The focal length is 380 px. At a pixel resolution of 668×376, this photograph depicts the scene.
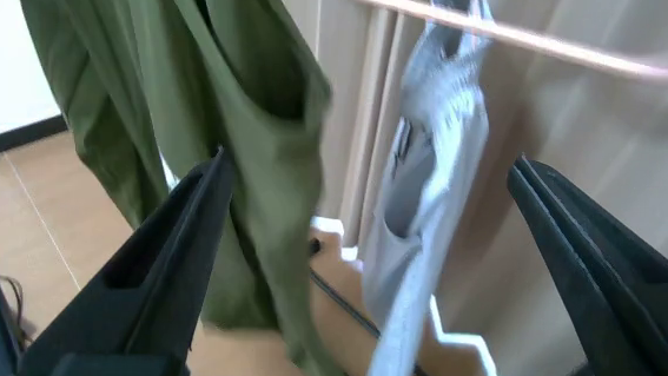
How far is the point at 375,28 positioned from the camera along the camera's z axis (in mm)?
824

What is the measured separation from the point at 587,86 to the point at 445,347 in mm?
845

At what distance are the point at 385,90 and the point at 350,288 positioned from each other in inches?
25.86

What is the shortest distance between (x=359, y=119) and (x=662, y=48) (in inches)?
24.41

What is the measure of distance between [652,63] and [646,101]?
0.198 feet

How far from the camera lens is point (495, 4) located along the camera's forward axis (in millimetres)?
628

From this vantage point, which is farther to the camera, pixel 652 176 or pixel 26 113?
pixel 26 113

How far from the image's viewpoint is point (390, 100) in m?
0.900

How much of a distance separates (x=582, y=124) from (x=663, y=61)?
0.475 ft

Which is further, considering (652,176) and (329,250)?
(329,250)

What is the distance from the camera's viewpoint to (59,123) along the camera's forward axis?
1699 millimetres

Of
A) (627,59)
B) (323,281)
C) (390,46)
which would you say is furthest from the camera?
(323,281)

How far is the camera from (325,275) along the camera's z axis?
127.2 cm

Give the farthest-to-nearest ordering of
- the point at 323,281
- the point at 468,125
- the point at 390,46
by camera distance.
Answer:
the point at 323,281 > the point at 390,46 > the point at 468,125

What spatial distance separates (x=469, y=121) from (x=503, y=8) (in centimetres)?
38.7

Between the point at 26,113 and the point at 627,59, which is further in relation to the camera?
the point at 26,113

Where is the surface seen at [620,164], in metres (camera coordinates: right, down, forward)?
(0.498, -0.041, 0.642)

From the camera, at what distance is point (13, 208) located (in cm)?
143.5

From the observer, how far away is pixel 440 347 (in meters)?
1.144

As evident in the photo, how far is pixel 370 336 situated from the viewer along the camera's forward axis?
1.139m

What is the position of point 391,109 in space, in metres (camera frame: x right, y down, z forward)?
(0.140, -0.190, 0.914)

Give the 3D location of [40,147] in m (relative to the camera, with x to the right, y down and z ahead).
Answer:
(-1.253, -0.171, 1.649)

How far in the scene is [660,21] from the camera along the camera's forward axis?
504mm
